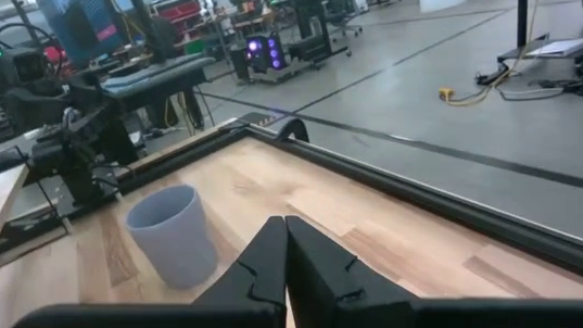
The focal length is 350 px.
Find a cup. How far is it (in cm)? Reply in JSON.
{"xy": [176, 232], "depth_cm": 37.4}
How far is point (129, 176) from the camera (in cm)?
76.8
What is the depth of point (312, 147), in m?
0.63
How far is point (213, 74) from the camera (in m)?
5.96
